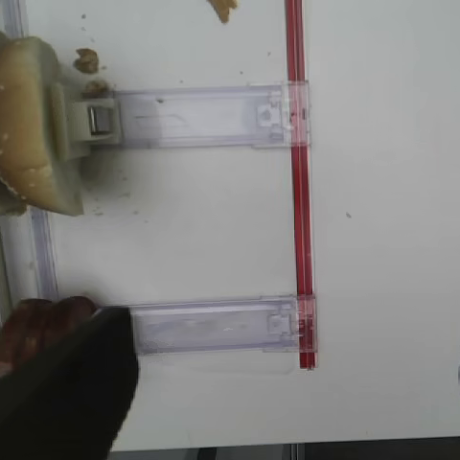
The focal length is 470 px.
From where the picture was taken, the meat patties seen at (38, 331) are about 25cm away.
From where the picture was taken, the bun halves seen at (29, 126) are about 19cm away.
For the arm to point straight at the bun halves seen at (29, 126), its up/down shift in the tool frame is 4cm up.
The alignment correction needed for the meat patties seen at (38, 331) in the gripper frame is 14cm left and 8cm down.
